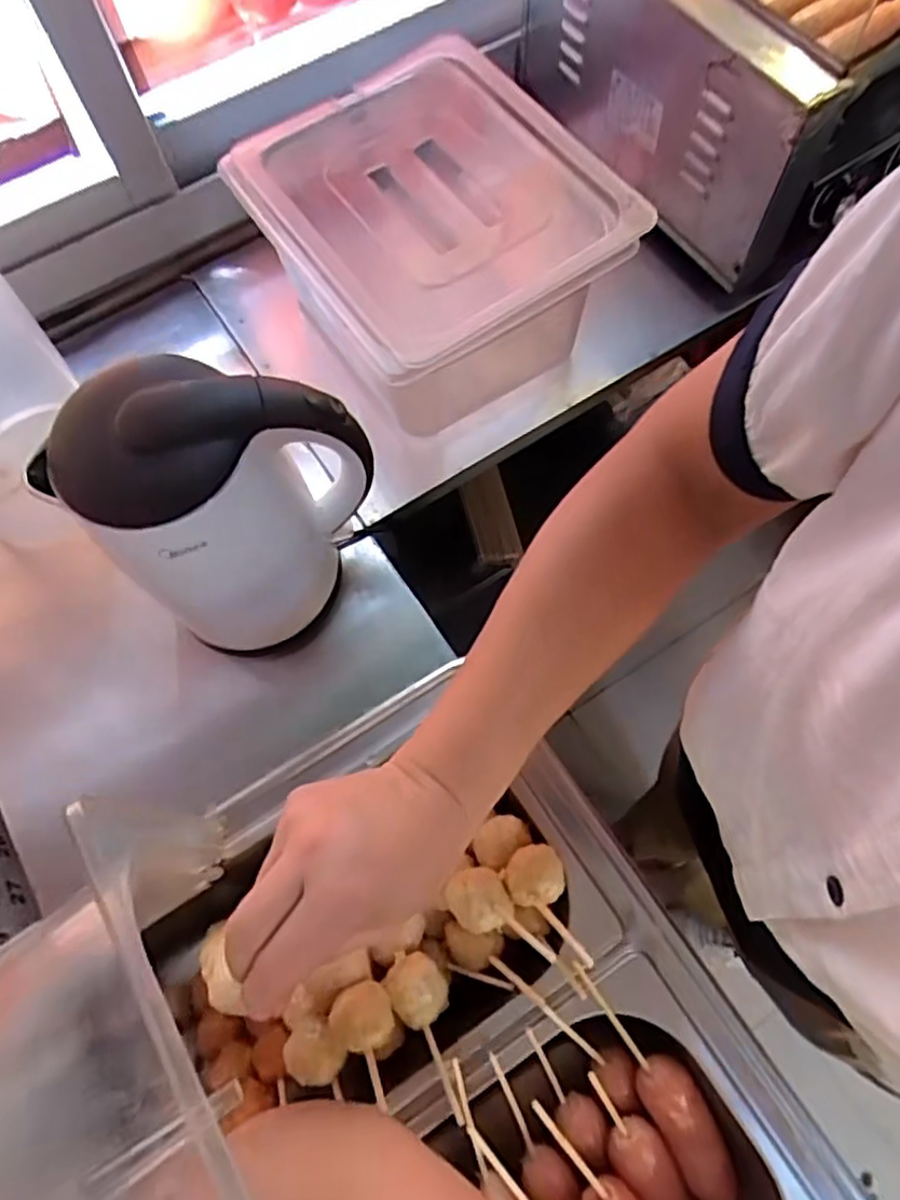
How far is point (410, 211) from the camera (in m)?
0.620
